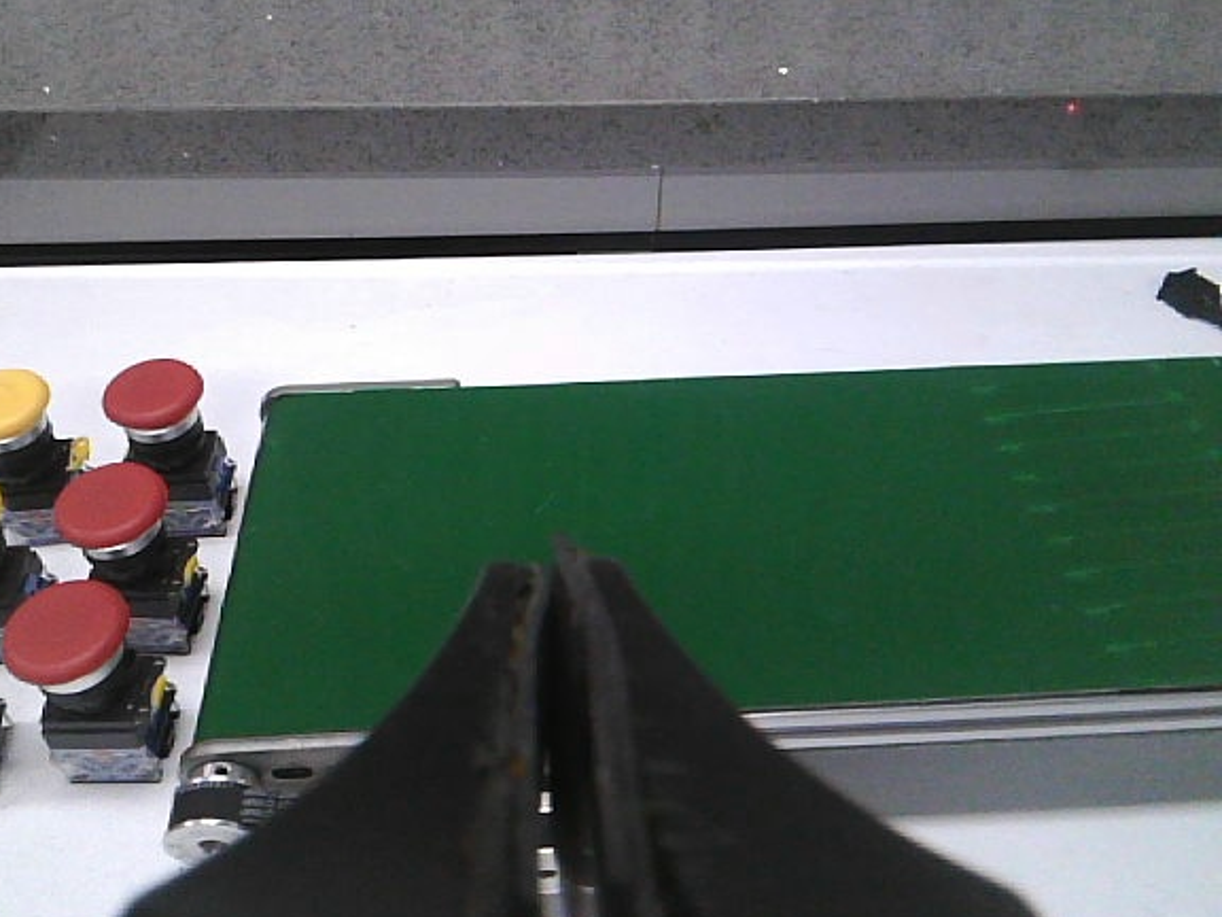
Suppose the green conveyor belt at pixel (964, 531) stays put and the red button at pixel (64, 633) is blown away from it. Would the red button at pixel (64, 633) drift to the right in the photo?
no
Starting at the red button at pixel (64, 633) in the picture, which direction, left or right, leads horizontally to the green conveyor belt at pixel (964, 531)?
right
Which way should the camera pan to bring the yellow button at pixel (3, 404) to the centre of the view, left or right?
left
